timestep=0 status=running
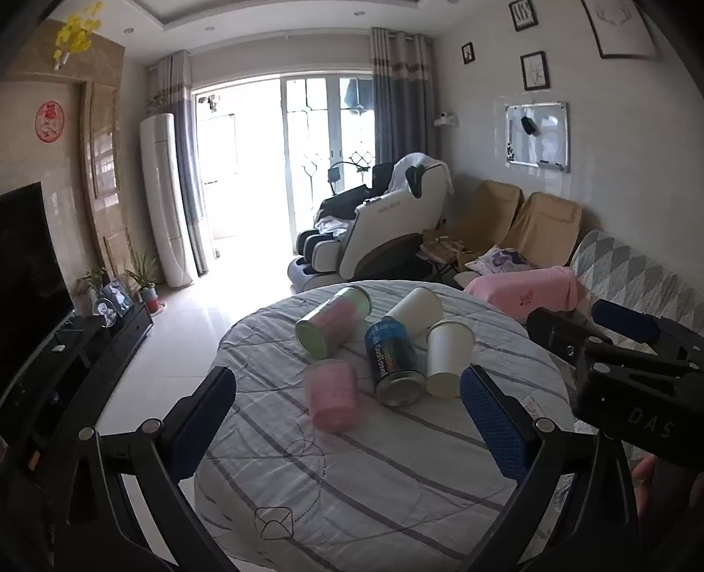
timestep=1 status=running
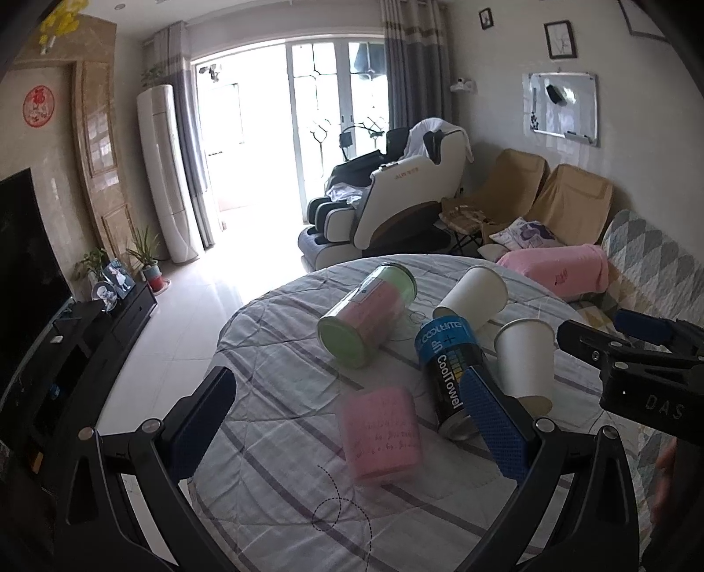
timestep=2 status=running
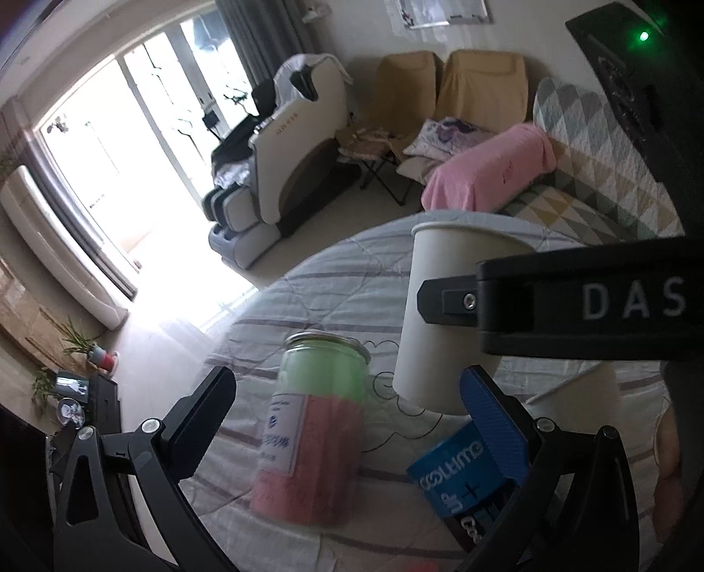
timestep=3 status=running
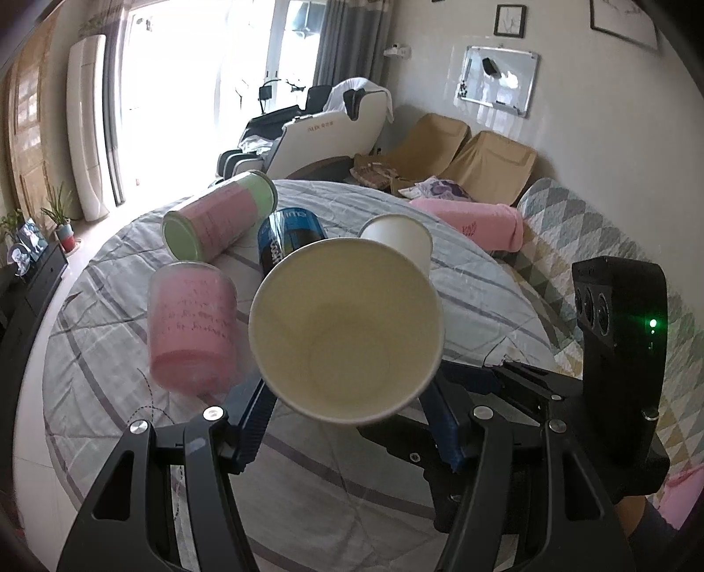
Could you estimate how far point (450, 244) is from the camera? Close to 34.4 cm.
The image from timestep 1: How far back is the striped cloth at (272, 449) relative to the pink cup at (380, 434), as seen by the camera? 3.7 cm.
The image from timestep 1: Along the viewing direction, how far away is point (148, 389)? The depth is 104.0 cm.
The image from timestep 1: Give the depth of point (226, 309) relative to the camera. The depth is 160.1 cm.
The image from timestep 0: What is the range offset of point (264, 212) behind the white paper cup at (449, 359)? Depth difference is 266.4 cm.
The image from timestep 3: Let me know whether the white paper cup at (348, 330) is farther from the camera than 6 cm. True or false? True
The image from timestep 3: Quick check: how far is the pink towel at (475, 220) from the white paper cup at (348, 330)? roughly 94.5 cm
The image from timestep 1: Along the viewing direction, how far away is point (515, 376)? 19.9 cm, roughly.
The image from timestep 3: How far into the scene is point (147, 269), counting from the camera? The camera is 22.6 cm from point (147, 269).
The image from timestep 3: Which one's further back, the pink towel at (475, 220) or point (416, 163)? Point (416, 163) is the more distant one.
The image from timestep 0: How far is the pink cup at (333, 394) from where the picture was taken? Roughly 26.8 cm.
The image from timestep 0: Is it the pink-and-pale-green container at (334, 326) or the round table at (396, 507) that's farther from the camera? The pink-and-pale-green container is the more distant one.
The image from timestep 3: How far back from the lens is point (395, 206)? 40.9 cm.
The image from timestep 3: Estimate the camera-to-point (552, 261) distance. Maybe 86.7 cm.
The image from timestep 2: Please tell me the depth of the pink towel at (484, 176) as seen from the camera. The camera is 63.1 cm from the pink towel at (484, 176).
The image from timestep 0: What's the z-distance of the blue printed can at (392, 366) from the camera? Looks like 29.8 cm.
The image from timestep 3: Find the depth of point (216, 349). Looks like 13.3 cm.
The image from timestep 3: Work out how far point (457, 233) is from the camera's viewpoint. It's 38.2 cm away.
